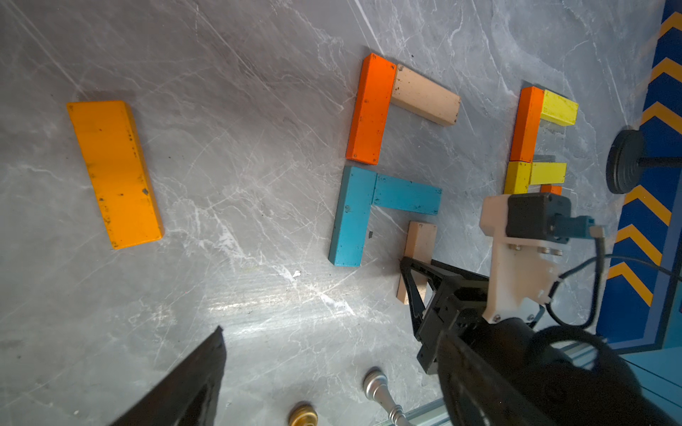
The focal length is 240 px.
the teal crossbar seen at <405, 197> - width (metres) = 0.029
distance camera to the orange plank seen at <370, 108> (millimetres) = 219
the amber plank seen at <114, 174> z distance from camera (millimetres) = 153
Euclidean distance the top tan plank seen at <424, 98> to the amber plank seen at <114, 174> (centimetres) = 26.3
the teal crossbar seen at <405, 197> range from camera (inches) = 9.8
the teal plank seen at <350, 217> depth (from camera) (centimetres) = 22.6
